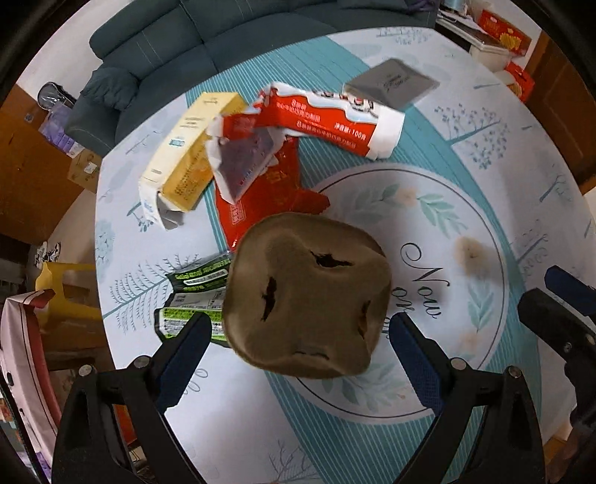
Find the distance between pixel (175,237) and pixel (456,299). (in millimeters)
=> 237
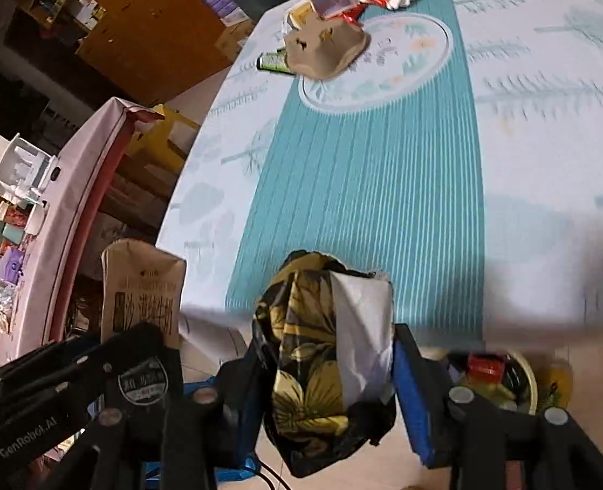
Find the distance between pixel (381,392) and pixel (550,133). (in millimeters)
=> 242
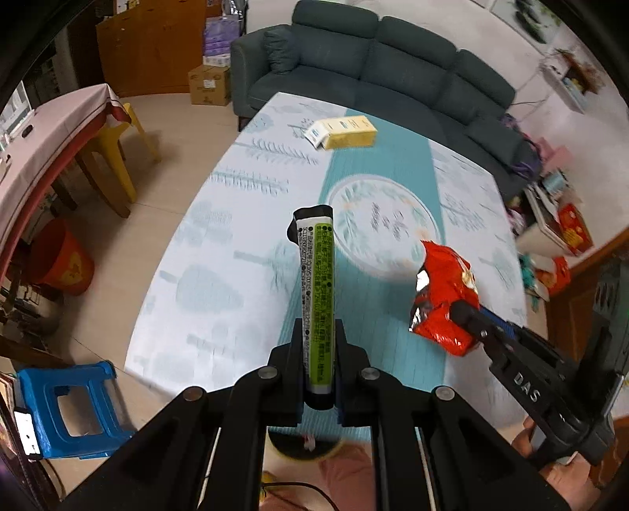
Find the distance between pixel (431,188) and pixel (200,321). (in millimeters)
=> 470
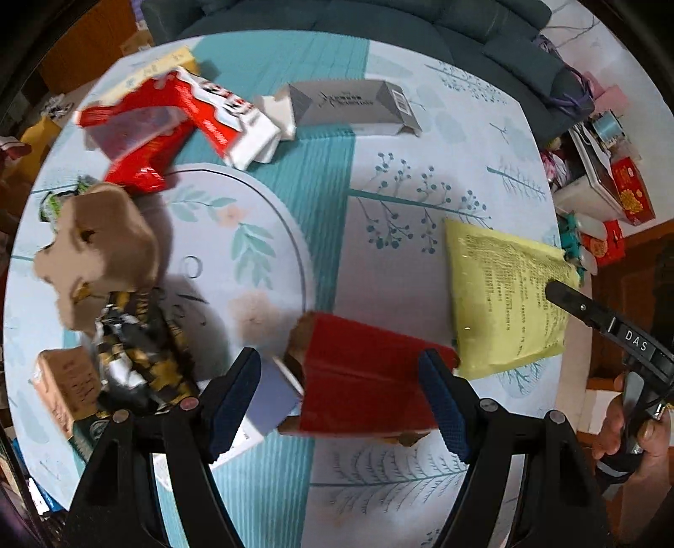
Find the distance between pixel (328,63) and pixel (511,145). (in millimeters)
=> 226
